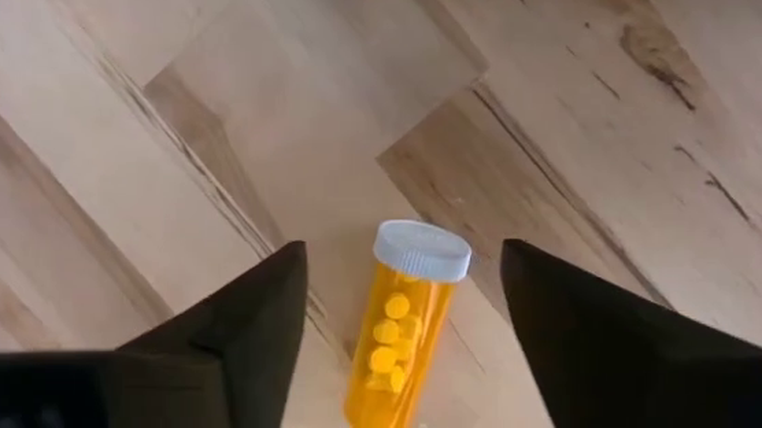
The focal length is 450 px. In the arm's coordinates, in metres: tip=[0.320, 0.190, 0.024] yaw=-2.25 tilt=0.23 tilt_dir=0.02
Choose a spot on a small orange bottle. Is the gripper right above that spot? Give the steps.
Small orange bottle: at (395, 325)
Where the gripper would land: (413, 243)
Offset right in the image ~ -0.004 m
Offset up in the image ~ -0.027 m
Image right, in the arm's axes = (cos(yaw), sin(yaw)) = (cos(-2.25), sin(-2.25)) = (-0.628, -0.778)
Image up, in the arm's axes = (-sin(yaw), cos(yaw)) = (0.778, -0.628)
Move = offset right * image right + offset up * image up = -0.004 * (-0.628, -0.778) + (-0.027) * (0.778, -0.628) = (-0.018, 0.020) m
Target = tip + move = (0.320, 0.190) + (-0.018, 0.020) = (0.302, 0.210) m
Length of the move = sqrt((-0.018)**2 + 0.020**2) = 0.027 m
Lined up (within 0.02 m)? 0.027 >= 0.02, so no
